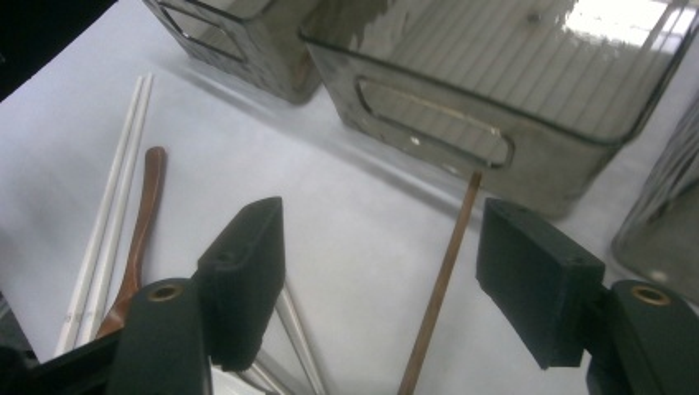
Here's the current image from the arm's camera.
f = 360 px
What depth does the camera see the chopstick @ (440, 288) at?
Answer:
18.5 centimetres.
In this image, is pixel (48, 167) over 50 centimetres away from the camera? Reply YES or NO.
Answer:
NO.
What's the depth of pixel (221, 272) in this frame?
Answer:
6.6 centimetres.
How far does pixel (488, 257) lie from the point of view of this shot?
Answer:
9.4 centimetres.
how much further back is pixel (309, 83) compared to pixel (256, 247)
Answer:
17.9 centimetres.
Report the depth value at pixel (55, 74).
Answer:
36.5 centimetres.
Looking at this photo, what's the depth of pixel (51, 356)?
Answer:
22.7 centimetres.
